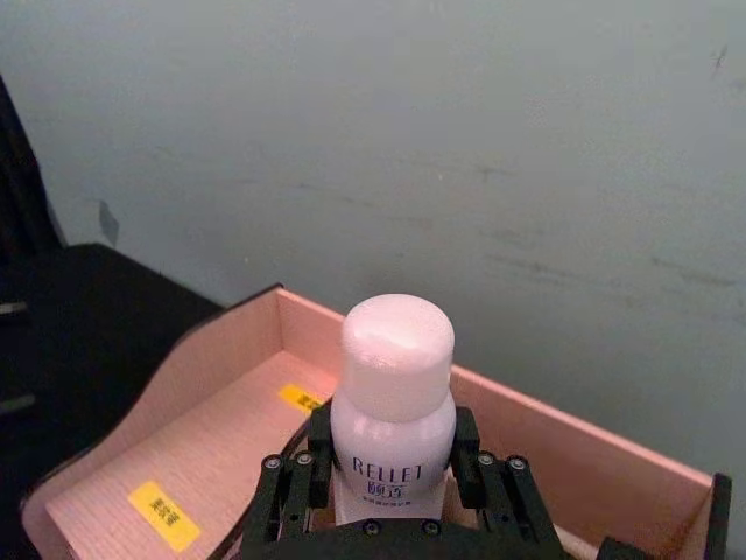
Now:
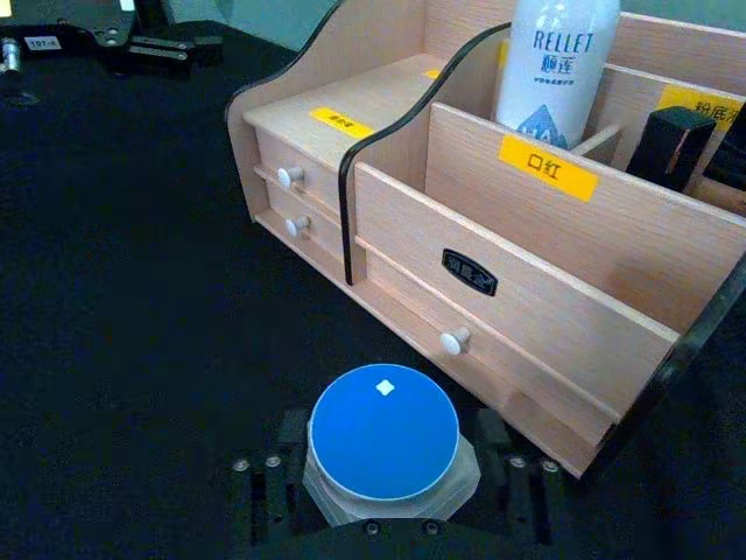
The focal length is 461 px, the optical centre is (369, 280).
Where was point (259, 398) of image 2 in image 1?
out of view
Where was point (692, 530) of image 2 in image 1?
out of view
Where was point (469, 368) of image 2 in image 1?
out of view
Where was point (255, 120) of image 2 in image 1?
[60, 520]
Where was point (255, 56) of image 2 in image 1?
[135, 294]
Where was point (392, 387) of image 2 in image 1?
out of view
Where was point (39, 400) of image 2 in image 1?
out of view
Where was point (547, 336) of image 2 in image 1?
out of view
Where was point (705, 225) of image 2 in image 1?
out of view
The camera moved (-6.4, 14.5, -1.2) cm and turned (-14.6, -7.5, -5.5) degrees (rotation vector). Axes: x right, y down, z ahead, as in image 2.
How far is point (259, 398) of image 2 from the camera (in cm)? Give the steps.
Match in image 1: out of view, so can't triangulate
Estimated depth: about 24.2 cm
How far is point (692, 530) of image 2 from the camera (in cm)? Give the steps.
Match in image 1: out of view, so can't triangulate
Estimated depth: about 18.9 cm
